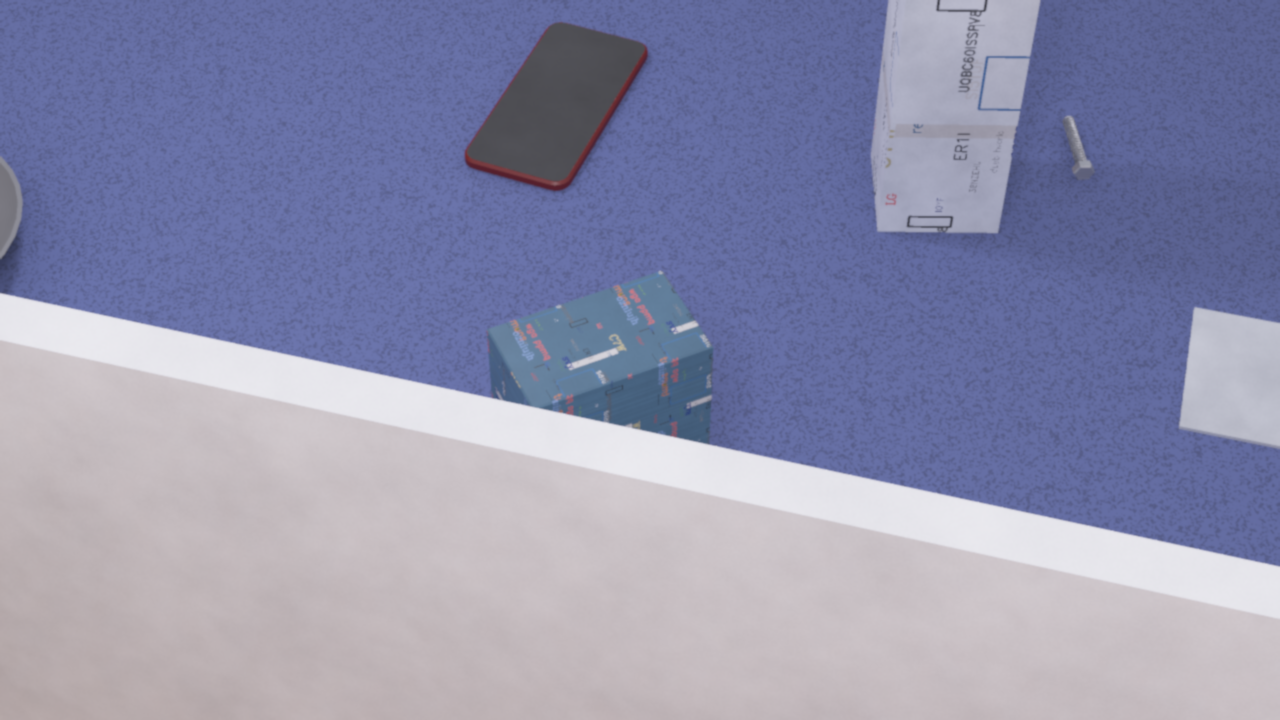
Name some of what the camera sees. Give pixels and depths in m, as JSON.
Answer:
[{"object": "phone", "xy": [556, 106], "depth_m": 1.394}]

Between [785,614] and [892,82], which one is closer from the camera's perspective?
[785,614]

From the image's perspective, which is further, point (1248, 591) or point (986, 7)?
point (986, 7)

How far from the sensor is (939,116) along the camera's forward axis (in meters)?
1.25

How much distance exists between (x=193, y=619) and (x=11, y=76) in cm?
72.4

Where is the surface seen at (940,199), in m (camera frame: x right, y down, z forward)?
(0.189, -0.101, 1.304)

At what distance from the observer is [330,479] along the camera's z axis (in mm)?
722

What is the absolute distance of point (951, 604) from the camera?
2.224ft

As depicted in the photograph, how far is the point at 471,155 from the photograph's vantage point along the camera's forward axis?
1362 millimetres

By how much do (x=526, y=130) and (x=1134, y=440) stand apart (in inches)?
17.61

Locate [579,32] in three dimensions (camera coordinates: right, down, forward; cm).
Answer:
(-4.2, -22.8, 144.6)

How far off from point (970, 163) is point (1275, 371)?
0.22 m

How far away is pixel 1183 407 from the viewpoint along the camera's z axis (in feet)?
4.02

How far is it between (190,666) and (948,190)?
63.2 centimetres

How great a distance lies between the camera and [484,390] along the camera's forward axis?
1.24m

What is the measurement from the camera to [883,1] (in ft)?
4.87

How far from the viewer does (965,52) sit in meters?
1.22

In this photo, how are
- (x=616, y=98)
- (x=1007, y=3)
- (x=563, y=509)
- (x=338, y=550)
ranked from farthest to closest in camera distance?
1. (x=616, y=98)
2. (x=1007, y=3)
3. (x=338, y=550)
4. (x=563, y=509)
